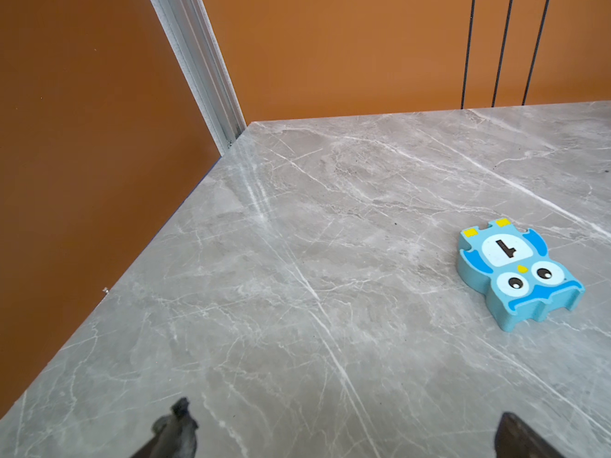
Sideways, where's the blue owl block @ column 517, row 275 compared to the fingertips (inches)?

right: 4.1in

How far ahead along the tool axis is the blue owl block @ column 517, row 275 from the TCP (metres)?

approximately 0.101m

